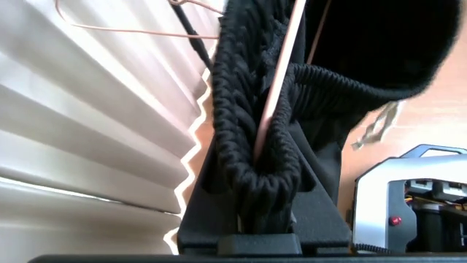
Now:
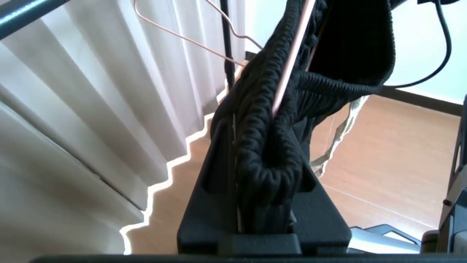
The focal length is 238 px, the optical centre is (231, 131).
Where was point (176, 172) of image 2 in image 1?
[193, 164]
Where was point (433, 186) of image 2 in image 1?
[460, 84]
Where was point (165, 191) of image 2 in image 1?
[189, 186]
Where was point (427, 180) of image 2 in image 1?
[451, 80]
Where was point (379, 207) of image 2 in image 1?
[406, 127]
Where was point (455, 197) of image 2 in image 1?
out of view
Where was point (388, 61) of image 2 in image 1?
moved
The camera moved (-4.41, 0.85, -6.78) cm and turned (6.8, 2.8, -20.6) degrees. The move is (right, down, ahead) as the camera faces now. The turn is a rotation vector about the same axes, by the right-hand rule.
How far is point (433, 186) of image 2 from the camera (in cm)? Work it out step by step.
Match in image 1: (460, 84)
Lens distortion: small
With the camera's turn undone = (460, 84) rotated by (-6.8, -2.8, 20.6) degrees = (436, 191)
Shift in y = 191 - 186 = 5 px, too small to triangulate
Depth ~ 131.1 cm
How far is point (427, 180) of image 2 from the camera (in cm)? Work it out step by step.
Match in image 1: (451, 80)
Lens distortion: small
With the camera's turn undone = (451, 80) rotated by (-6.8, -2.8, 20.6) degrees = (430, 185)
Shift in y = 185 - 180 = 5 px, too small to triangulate
Depth ~ 133.6 cm
